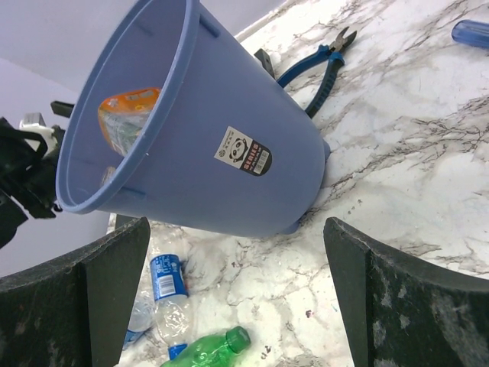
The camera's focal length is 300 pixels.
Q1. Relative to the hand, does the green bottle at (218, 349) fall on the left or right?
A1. left

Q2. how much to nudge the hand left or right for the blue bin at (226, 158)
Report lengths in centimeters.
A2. 1.2 cm left

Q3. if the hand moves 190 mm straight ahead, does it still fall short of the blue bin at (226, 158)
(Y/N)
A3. N

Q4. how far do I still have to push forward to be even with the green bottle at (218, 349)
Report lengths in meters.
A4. 0.011 m

